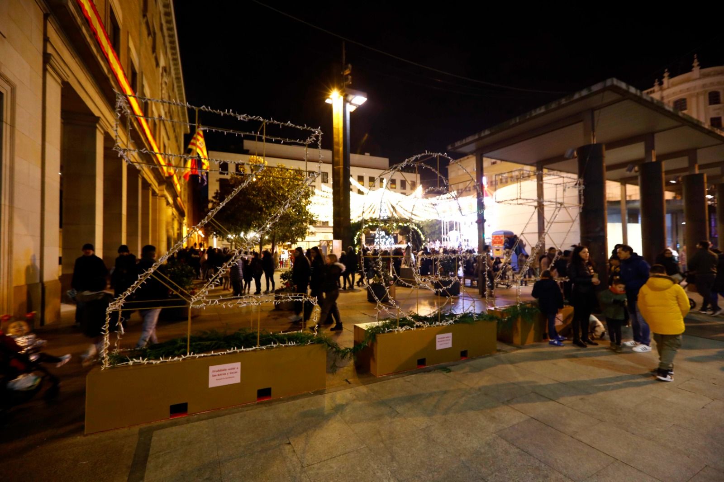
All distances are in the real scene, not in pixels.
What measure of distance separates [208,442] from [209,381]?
75 cm

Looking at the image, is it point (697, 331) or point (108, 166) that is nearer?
point (697, 331)

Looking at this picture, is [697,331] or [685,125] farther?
[685,125]

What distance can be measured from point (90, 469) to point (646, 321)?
695 cm

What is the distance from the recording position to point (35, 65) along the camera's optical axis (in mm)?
7246

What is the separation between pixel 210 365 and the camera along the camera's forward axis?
4043 mm

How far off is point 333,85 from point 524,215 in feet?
55.5

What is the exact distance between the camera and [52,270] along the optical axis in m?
7.94

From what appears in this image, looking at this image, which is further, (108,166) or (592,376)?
(108,166)

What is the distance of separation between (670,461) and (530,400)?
1.41m

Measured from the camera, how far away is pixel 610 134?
480 inches

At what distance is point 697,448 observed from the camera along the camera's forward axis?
11.0ft

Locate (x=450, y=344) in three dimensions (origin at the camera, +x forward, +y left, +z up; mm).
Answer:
(5797, -1443, -1695)

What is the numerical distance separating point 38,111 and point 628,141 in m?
17.3

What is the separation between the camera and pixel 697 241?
14031mm

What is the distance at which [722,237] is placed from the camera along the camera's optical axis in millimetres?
17141

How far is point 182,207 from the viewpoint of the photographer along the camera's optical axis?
116 ft

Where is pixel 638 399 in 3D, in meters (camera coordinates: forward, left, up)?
(4.43, -3.47, -1.99)

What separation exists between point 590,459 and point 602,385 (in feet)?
6.84

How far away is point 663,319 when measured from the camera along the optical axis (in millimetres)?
4984

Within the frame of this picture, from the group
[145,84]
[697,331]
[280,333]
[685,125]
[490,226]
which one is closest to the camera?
[280,333]

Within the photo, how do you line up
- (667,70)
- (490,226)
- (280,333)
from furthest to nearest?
(667,70) → (490,226) → (280,333)

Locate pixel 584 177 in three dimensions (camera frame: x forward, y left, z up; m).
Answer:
(9.29, -5.85, 1.68)
